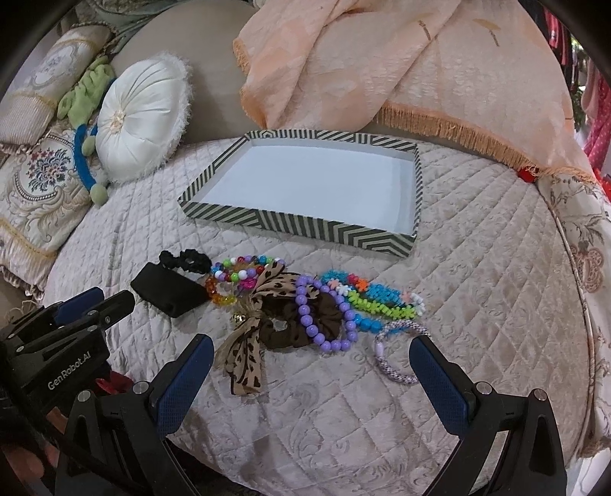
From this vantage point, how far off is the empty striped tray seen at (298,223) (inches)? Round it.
about 10 inches
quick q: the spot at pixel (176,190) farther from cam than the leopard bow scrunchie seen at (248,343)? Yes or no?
yes
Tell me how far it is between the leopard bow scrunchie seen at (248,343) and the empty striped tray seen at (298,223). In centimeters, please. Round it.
about 14 centimeters
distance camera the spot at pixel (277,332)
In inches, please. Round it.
about 8 inches
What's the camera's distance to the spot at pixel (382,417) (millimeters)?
about 157 millimeters
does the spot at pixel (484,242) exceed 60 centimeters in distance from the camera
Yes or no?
no
